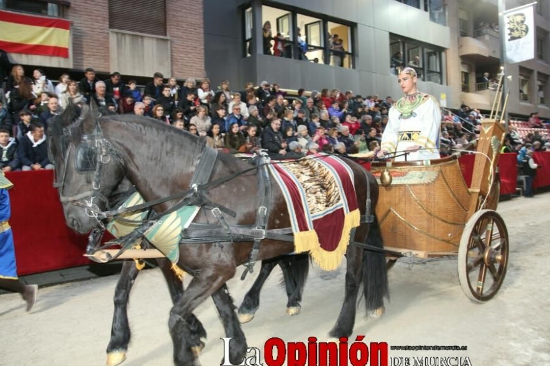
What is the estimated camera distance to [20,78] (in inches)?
328

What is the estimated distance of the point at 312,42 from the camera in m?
18.6

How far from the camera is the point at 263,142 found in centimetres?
1010

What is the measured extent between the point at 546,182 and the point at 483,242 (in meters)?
14.1

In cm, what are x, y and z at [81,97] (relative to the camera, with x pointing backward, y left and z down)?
(-836, 386, -170)

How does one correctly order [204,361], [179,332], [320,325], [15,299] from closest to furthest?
[179,332]
[204,361]
[320,325]
[15,299]

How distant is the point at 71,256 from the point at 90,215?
4.31m

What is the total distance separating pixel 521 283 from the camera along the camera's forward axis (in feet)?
17.1

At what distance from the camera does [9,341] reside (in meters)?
4.07

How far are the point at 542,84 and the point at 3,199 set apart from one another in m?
40.6

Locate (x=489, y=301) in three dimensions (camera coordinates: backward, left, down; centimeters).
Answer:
(-464, -236, 130)

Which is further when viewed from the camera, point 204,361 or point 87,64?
point 87,64

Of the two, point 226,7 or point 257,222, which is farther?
point 226,7

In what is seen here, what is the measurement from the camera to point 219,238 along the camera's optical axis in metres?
3.01

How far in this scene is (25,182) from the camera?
622cm

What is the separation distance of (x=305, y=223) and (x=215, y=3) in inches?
564

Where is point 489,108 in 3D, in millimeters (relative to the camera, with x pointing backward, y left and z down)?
(-27169, -13809, -4805)

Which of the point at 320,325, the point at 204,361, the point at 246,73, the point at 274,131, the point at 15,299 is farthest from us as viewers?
the point at 246,73

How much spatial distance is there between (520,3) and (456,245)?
36.8 m

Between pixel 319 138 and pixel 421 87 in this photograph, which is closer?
pixel 319 138

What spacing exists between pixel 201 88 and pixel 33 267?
616 cm

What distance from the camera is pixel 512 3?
106 feet

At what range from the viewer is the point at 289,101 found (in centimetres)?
1406
